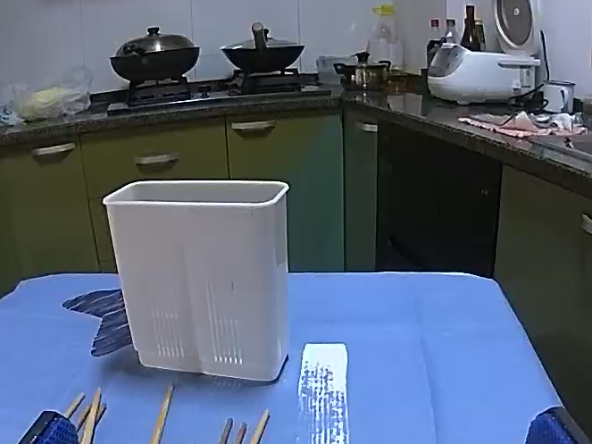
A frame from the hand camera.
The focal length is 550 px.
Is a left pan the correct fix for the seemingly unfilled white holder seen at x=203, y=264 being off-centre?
Yes
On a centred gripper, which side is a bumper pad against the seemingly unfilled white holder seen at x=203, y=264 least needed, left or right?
Right
